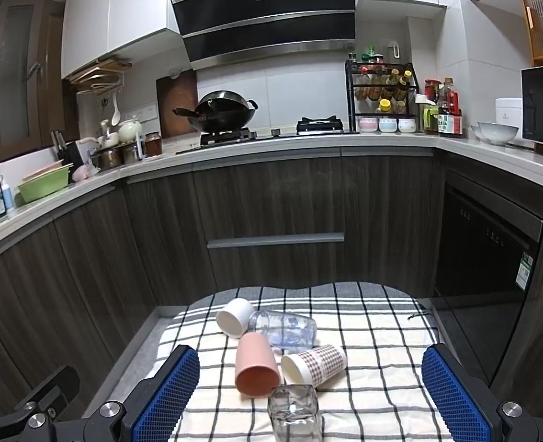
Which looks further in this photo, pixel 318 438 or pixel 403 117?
pixel 403 117

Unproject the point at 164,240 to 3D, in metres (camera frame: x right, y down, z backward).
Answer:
(-0.498, 0.077, -1.308)

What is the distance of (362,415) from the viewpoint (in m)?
0.350

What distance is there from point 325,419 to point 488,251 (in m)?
0.644

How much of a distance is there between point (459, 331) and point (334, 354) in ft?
2.301

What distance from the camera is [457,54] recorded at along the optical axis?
961mm

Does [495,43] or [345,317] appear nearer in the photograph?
[345,317]

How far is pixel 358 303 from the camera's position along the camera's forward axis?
0.627 meters

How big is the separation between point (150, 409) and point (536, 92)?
39.89 inches

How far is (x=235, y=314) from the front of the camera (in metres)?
0.556

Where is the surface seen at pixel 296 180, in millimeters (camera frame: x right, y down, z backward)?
(94, -154, -1124)

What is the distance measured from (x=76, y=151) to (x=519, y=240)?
1.990m

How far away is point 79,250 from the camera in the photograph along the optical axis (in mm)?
956

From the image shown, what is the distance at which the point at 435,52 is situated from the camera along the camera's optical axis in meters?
1.195

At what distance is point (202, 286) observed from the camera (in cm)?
135.8

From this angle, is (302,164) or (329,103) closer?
(302,164)

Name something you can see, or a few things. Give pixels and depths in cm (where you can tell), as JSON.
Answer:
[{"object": "patterned paper cup", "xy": [315, 365], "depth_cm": 40.5}, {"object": "pink cup", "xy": [256, 365], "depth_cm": 40.3}, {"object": "white cup", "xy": [235, 317], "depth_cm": 55.4}, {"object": "clear printed glass", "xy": [286, 330]}, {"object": "dishwasher", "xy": [487, 248], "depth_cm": 66.2}, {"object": "square clear glass", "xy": [296, 423]}]

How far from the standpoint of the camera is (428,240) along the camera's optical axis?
1.100 metres
